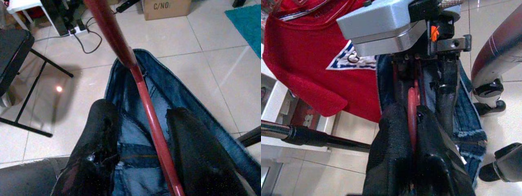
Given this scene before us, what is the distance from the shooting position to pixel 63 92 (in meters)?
1.020

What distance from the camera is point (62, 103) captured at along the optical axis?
3.228 feet

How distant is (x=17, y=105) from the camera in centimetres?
105.1

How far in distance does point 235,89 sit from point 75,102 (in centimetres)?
90.6

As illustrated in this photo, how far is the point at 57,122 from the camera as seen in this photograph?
92.0cm

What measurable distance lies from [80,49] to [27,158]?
781 millimetres

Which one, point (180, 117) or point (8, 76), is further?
point (8, 76)

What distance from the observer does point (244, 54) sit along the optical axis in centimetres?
102.8

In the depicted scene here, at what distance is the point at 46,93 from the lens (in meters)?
1.044

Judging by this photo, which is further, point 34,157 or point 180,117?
point 34,157

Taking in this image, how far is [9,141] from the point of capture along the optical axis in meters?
0.896

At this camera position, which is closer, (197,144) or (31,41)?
(197,144)

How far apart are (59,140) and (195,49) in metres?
1.000

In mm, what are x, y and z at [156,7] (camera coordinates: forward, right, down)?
(1288, 224, -693)

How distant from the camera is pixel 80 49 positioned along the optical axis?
1.218 m

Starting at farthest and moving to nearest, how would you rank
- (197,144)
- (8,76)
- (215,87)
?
(215,87), (8,76), (197,144)

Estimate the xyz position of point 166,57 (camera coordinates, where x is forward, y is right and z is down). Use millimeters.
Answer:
(1083, 248, -254)

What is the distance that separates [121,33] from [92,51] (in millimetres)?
1181

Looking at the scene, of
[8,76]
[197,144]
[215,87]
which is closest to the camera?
[197,144]

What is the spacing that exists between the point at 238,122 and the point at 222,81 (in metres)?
0.249

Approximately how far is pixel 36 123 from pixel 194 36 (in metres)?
1.162

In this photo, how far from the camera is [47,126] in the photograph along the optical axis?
922 mm

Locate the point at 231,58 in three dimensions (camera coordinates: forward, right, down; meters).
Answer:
(1.023, 0.644, -0.234)
